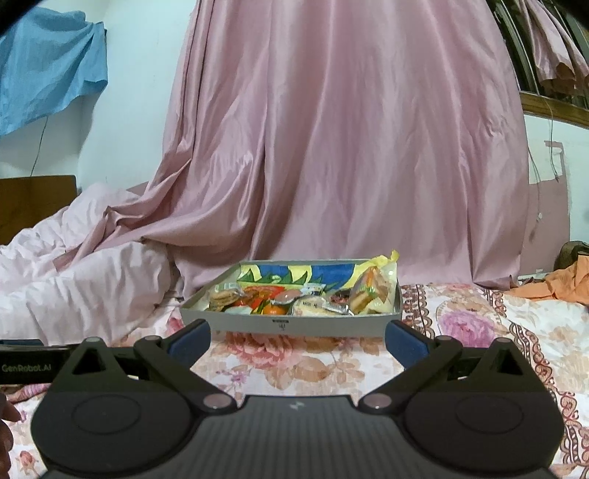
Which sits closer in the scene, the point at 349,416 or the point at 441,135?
the point at 349,416

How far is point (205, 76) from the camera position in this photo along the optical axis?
0.620 meters

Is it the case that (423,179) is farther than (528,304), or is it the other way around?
(423,179)

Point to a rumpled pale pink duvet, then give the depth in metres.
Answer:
(74,287), 0.347 metres

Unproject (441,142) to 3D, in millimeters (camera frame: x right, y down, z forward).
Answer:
(374, -294, 593)

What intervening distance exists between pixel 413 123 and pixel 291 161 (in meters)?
0.328

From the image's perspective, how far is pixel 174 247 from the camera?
1.909ft

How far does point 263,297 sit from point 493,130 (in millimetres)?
691

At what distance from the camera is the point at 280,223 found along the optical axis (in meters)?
0.739

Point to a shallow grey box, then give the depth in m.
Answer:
[331, 326], 0.348 m

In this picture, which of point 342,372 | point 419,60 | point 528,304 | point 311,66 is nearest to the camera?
point 342,372

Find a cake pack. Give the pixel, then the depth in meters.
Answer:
(376, 291), 0.340 meters

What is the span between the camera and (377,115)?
58.8 cm

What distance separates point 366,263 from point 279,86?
484 mm

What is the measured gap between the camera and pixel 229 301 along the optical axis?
422 millimetres

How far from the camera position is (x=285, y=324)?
1.193 feet

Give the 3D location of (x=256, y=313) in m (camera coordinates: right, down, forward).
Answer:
(-0.064, 0.089, 0.410)

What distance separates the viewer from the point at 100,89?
0.960 metres

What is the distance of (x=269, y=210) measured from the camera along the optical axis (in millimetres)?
653

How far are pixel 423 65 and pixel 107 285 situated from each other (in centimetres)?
88.4

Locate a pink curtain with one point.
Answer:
[350,147]
